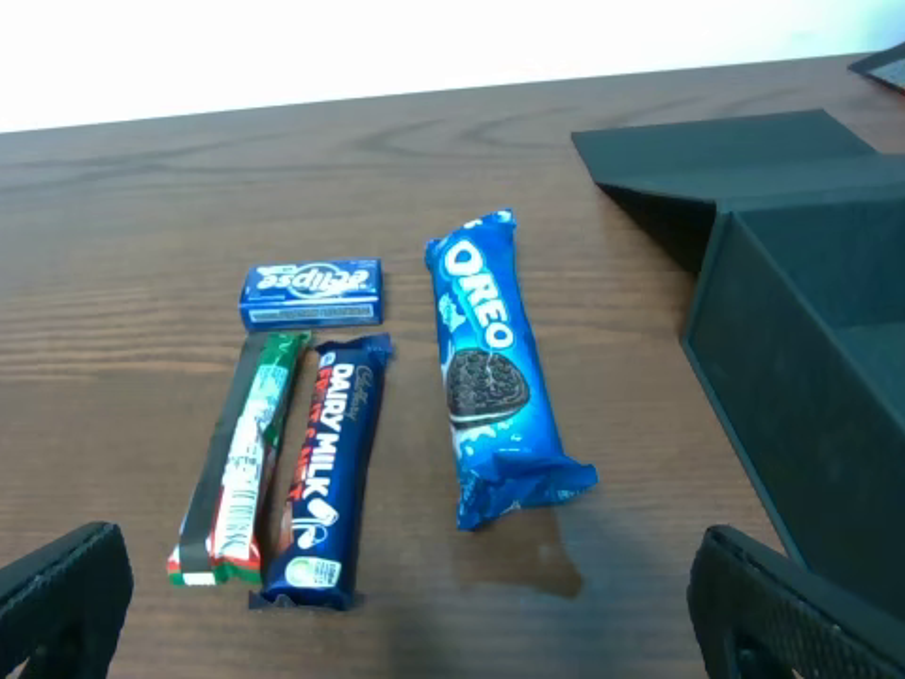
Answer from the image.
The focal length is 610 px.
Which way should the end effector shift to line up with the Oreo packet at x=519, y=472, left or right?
right
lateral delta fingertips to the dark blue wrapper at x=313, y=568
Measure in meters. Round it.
left by 0.03
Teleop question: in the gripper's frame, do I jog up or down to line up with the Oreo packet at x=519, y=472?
down
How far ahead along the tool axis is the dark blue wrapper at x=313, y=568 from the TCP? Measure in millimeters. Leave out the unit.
95
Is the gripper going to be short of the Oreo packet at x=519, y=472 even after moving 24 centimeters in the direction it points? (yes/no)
no
